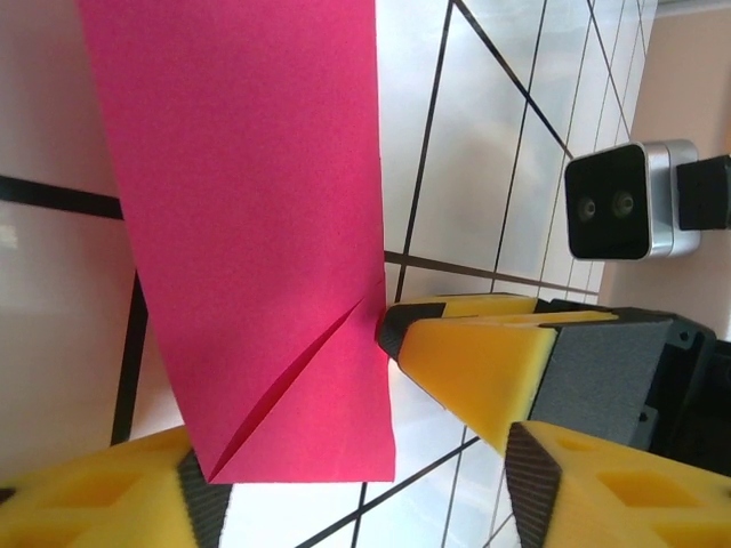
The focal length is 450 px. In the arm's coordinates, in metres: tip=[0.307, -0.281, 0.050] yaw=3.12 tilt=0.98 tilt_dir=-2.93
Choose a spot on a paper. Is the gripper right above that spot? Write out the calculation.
Paper: pixel (264, 228)
Where the gripper would land: (295, 409)
Offset right in the picture ≈ -0.008 m
Offset up in the picture ≈ 0.044 m
Picture right, in the arm's axes = (cos(yaw), sin(yaw)) = (cos(3.12), sin(3.12)) = (-1.000, 0.022)
Picture up, in the arm's axes = (-sin(yaw), cos(yaw)) = (-0.022, -1.000)
Move = offset right × picture right + offset up × picture up = -0.008 × (-1.000, 0.022) + 0.044 × (-0.022, -1.000) = (0.007, -0.044) m
New position = tip + move = (0.307, -0.281) + (0.007, -0.044) = (0.314, -0.325) m
Length of the move = √(0.007² + (-0.044)²) = 0.045 m
Lined up (within 0.02 m)? 0.045 ≥ 0.02, so no
